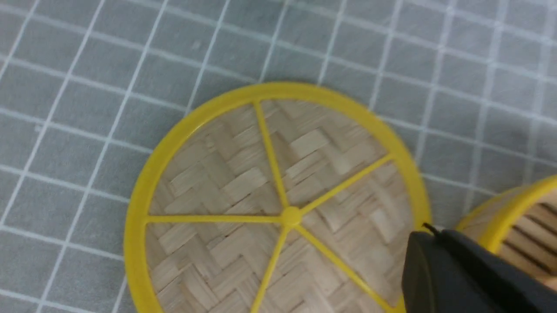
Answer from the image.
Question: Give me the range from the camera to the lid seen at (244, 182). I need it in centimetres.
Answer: 29 cm

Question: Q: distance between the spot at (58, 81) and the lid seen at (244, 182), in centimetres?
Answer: 18 cm

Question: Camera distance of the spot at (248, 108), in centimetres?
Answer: 31 cm

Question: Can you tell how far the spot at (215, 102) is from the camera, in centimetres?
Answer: 31 cm

